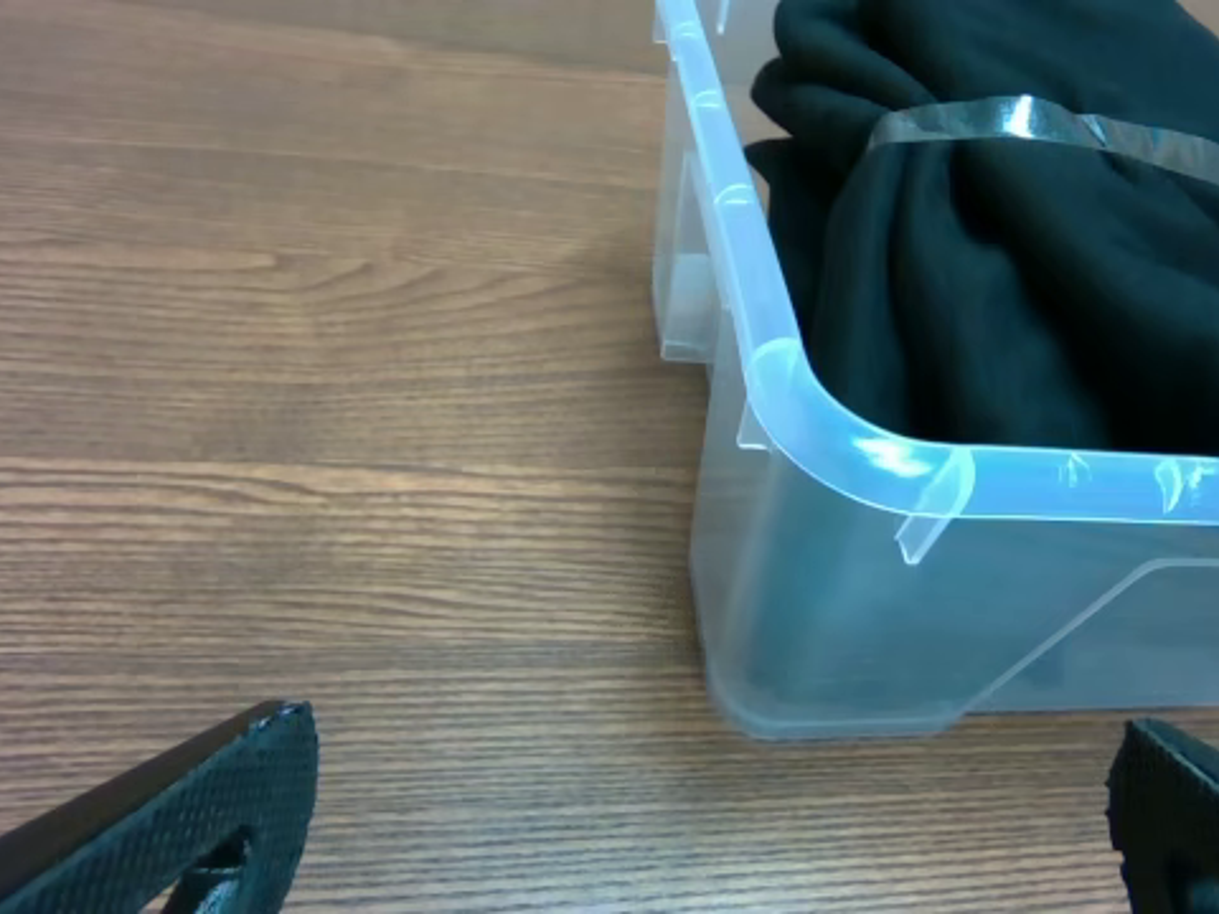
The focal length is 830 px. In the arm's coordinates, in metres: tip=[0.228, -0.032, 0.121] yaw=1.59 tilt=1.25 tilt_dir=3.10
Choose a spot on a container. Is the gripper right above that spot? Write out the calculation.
Container: at (940, 582)
Where the gripper would land: below the image
Gap right in the image ≈ 0.057 m
Gap up in the image ≈ 0.062 m
Image right, in the arm's axes = (cos(yaw), sin(yaw)) = (cos(1.59), sin(1.59)) = (-0.019, 1.000)
Image up, in the arm's axes = (-sin(yaw), cos(yaw)) = (-1.000, -0.019)
Move = gap right · image right + gap up · image up = 0.057 · (-0.019, 1.000) + 0.062 · (-1.000, -0.019) = (-0.063, 0.056) m
Goal = tip + move = (0.228, -0.032) + (-0.063, 0.056) = (0.165, 0.024) m
Distance to move = √((-0.063)² + 0.056²) = 0.084 m
Lined up (within 0.02 m)? 0.084 ≥ 0.02, so no
